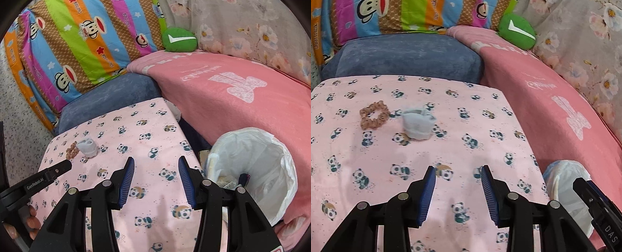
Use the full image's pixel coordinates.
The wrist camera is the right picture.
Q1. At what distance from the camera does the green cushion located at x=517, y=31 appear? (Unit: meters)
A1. approximately 0.96 meters

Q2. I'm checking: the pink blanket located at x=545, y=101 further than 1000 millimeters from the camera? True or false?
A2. false

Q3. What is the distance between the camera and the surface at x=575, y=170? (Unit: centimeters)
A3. approximately 35 centimeters

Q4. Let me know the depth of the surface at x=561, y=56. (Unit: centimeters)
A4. approximately 86 centimeters

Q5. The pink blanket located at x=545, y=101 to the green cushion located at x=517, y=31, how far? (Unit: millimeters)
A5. approximately 856 millimeters

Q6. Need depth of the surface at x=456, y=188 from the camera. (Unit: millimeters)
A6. approximately 229 millimeters

